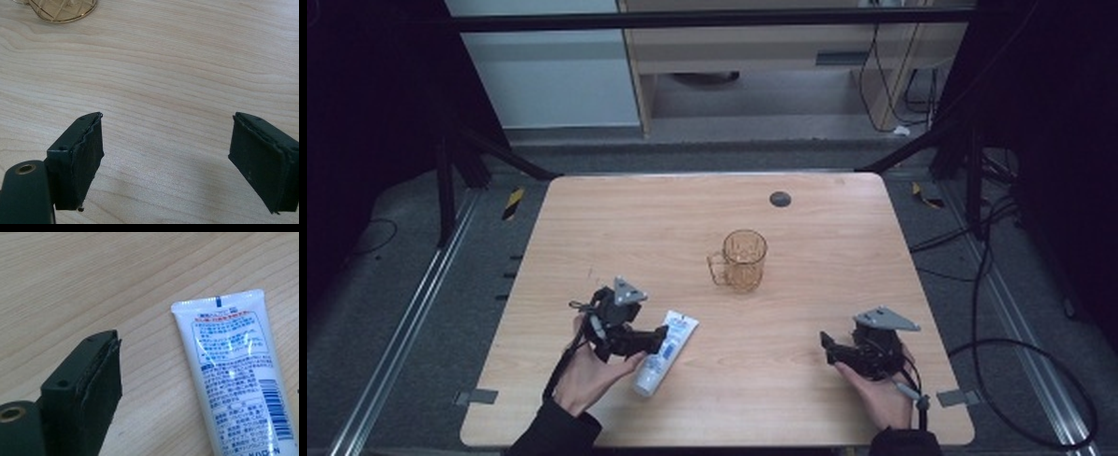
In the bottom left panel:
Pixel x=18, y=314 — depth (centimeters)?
It's about 21.6 centimeters away.
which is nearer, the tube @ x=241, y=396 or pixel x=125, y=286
The tube @ x=241, y=396, by the look of it.
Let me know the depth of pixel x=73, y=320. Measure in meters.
0.209 meters or so.
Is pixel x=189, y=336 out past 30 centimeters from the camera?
No
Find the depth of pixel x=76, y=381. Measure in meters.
0.072 meters, roughly.
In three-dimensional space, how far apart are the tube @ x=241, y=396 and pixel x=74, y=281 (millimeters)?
Roughly 141 millimeters.
